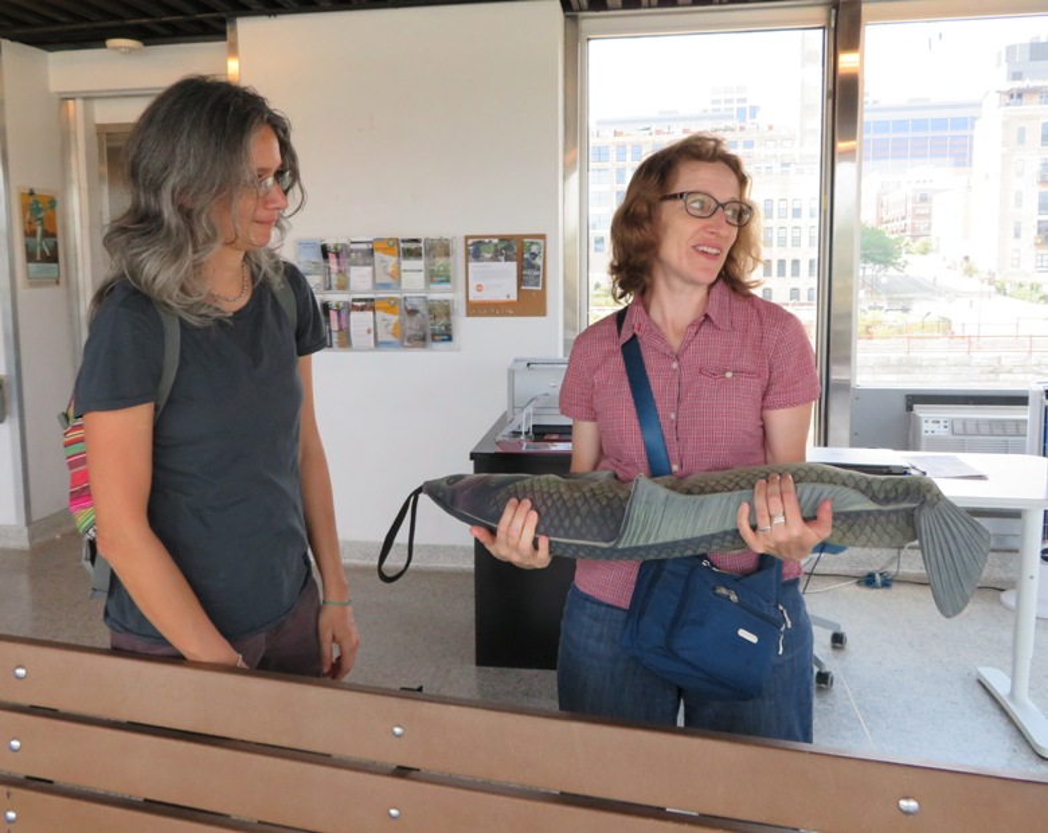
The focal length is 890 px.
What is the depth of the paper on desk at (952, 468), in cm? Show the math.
Endpoints: (908, 459), (987, 476)
Real span: about 29.8 cm
Span in pixels = sqrt((987 - 908)^2 + (476 - 459)^2) = 81 px
Distance = focal length * real span / span in pixels = 890 * 29.8 / 81 = 327.4 cm
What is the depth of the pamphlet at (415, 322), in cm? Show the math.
Endpoints: (415, 296), (416, 348)
Real span: about 26.4 cm
Span in pixels = sqrt((416 - 415)^2 + (348 - 296)^2) = 52 px
Distance = focal length * real span / span in pixels = 890 * 26.4 / 52 = 451.8 cm
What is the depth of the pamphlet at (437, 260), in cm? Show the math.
Endpoints: (437, 237), (438, 289)
Real span: about 25.9 cm
Span in pixels = sqrt((438 - 437)^2 + (289 - 237)^2) = 52 px
Distance = focal length * real span / span in pixels = 890 * 25.9 / 52 = 443.3 cm
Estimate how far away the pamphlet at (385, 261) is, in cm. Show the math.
Endpoints: (386, 238), (387, 290)
Real span: about 26.8 cm
Span in pixels = sqrt((387 - 386)^2 + (290 - 238)^2) = 52 px
Distance = focal length * real span / span in pixels = 890 * 26.8 / 52 = 458.7 cm
